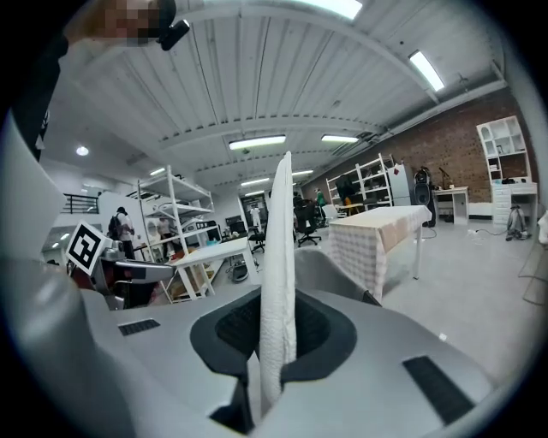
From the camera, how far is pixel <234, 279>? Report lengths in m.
2.15 meters
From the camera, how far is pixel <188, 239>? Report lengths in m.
4.97 meters
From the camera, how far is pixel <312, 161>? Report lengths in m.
5.12 meters
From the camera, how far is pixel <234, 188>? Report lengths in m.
5.27 meters
